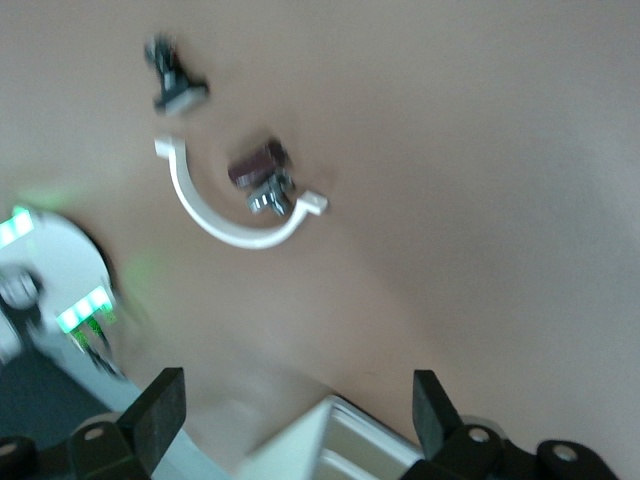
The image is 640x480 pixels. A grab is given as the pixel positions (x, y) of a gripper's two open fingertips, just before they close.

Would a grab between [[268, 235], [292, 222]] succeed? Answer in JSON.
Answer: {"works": false, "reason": "too_narrow"}

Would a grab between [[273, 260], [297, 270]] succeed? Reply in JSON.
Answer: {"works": false, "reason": "misses"}

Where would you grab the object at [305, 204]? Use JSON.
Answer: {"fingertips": [[213, 239], [215, 196]]}

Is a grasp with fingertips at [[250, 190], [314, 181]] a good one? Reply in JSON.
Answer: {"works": false, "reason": "finger_hits_object"}

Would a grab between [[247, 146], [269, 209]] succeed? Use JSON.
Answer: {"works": true}

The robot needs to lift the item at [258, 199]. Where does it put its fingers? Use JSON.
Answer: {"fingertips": [[246, 203], [292, 153]]}

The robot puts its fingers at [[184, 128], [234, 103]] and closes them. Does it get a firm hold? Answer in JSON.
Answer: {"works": false, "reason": "misses"}

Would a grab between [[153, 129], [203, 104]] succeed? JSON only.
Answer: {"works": false, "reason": "slips"}

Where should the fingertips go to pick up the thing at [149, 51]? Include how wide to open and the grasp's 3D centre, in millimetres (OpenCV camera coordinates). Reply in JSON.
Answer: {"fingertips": [[143, 40], [192, 113]], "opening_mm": 79, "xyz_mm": [-156, -167, 388]}

